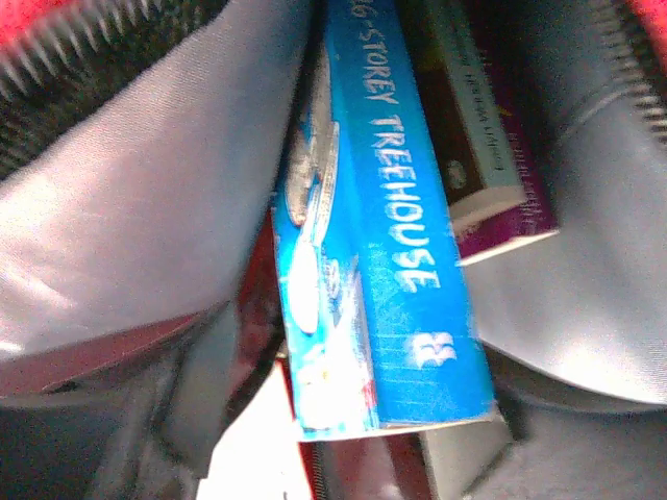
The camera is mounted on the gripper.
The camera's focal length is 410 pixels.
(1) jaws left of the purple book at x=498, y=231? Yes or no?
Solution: Yes.
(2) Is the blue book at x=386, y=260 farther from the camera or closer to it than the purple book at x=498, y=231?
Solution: Closer.
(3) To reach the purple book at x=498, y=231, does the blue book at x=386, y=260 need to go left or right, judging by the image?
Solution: Right.
